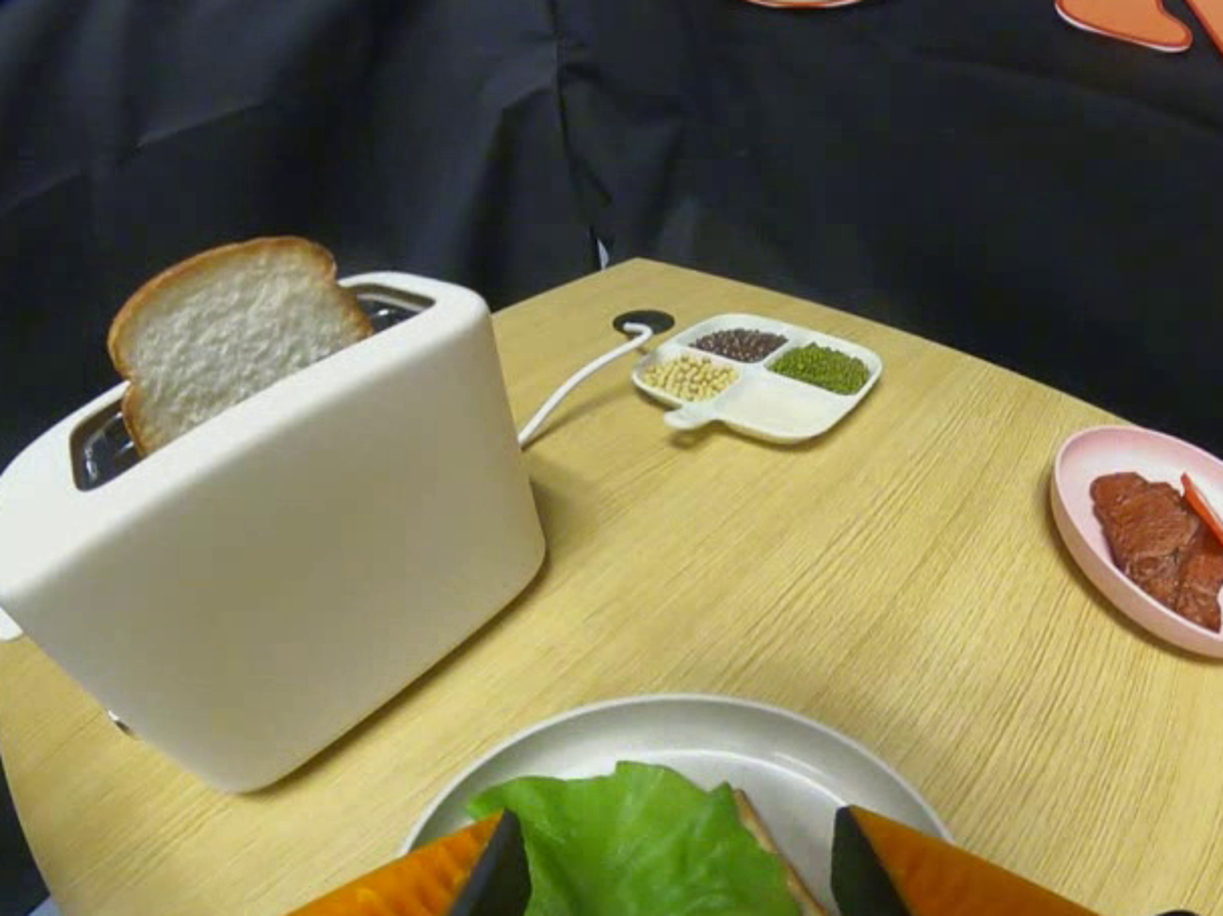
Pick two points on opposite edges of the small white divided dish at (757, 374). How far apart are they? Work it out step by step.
Physical size: about 16.5 cm
Opposite edges: (644, 361), (866, 395)
Apparent size = sqrt((866 - 644)^2 + (395 - 361)^2) = 225 px
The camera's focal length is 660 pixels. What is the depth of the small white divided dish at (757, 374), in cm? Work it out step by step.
Distance from the camera = focal length * physical size / apparent size = 660 * 16.5 / 225 = 48.4 cm
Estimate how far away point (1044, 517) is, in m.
0.363
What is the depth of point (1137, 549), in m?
0.306
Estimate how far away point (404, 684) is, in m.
0.270
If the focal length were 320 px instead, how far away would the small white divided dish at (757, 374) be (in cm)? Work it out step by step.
Distance from the camera = focal length * physical size / apparent size = 320 * 16.5 / 225 = 23.5 cm
